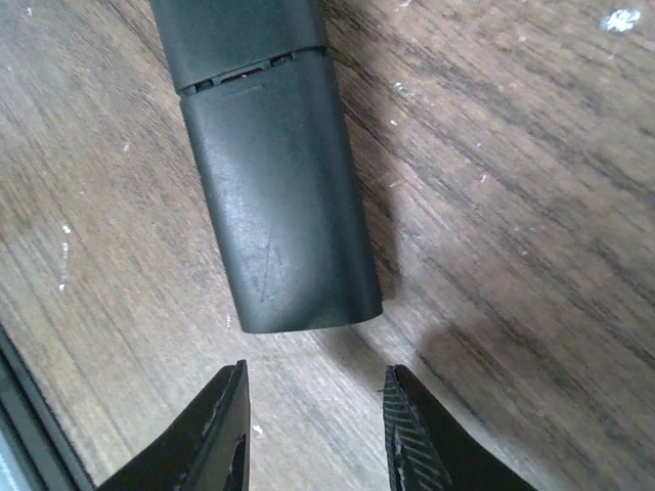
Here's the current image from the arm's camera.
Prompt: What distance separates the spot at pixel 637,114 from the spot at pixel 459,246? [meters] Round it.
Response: My estimate is 0.04 meters.

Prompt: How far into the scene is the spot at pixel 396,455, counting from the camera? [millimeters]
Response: 83 millimeters.

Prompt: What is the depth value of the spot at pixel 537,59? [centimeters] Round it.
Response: That's 8 centimeters.

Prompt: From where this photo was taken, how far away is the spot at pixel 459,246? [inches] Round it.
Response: Depth: 4 inches.

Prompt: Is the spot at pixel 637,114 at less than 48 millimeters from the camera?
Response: no

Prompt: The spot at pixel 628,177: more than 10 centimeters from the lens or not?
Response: no

